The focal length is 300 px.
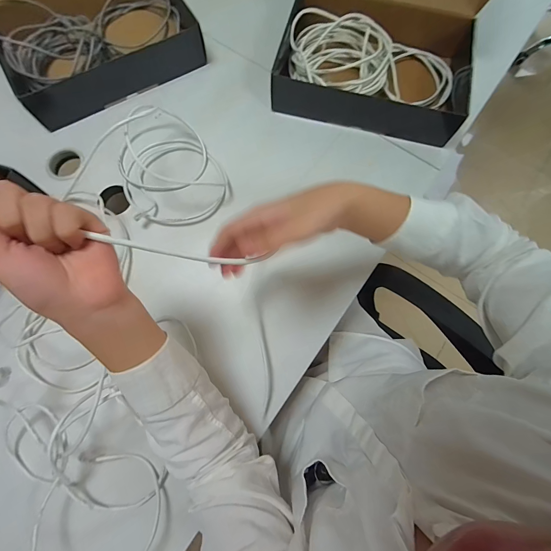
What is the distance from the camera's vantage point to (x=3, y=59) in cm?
52.9

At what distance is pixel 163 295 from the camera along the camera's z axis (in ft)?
1.563

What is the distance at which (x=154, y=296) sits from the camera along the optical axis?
480mm

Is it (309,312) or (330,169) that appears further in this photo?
(330,169)

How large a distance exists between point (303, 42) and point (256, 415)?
0.675 m

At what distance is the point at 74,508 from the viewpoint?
0.428m

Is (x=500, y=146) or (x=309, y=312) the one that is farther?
(x=500, y=146)

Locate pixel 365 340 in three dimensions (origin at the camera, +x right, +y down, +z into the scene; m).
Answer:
(0.176, 0.127, 0.587)

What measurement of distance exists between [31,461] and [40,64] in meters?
0.697

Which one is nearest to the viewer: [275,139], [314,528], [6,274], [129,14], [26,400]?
[6,274]

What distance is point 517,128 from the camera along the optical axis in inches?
52.55

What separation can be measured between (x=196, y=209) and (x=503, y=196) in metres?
1.718

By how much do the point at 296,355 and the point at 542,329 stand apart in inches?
11.79

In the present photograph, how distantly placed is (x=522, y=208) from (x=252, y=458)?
5.795 ft

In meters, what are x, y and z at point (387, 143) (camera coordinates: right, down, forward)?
(0.210, -0.249, 0.563)

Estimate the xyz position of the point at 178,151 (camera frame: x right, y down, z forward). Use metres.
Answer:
(-0.179, -0.229, 0.552)

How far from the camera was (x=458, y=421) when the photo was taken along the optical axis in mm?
258

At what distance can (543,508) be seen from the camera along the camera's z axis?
185 mm

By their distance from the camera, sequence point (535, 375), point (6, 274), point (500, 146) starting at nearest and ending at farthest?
1. point (6, 274)
2. point (535, 375)
3. point (500, 146)

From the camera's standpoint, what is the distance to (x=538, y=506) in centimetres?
18.7

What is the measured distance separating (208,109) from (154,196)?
205mm

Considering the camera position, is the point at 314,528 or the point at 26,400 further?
the point at 26,400

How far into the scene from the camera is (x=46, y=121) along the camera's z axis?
1.824 feet
